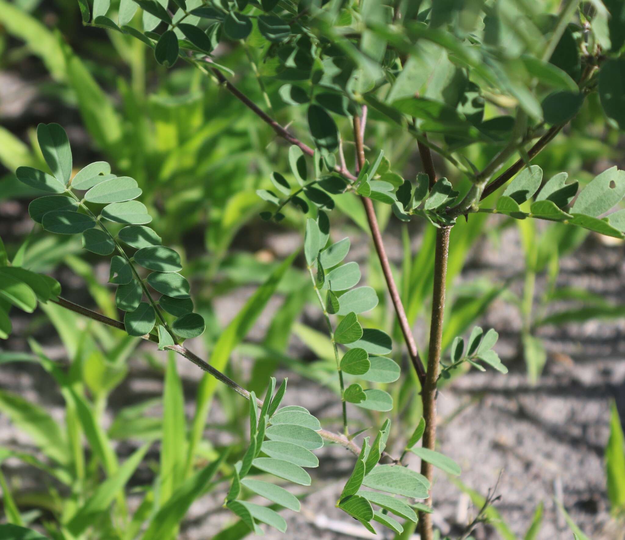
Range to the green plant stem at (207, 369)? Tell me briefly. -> The camera is 262 mm from the green plant stem at (207, 369).
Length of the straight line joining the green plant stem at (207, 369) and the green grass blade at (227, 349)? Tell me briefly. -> Around 158 mm, point to point.
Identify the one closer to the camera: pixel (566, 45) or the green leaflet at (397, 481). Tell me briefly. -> That's pixel (566, 45).
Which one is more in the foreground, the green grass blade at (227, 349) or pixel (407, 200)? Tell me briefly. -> Pixel (407, 200), it seems.
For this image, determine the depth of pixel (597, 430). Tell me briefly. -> 526 mm or so.
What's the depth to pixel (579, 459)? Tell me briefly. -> The depth is 511 mm.
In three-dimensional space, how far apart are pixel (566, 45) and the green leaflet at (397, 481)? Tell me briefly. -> Best guess: 133 mm.
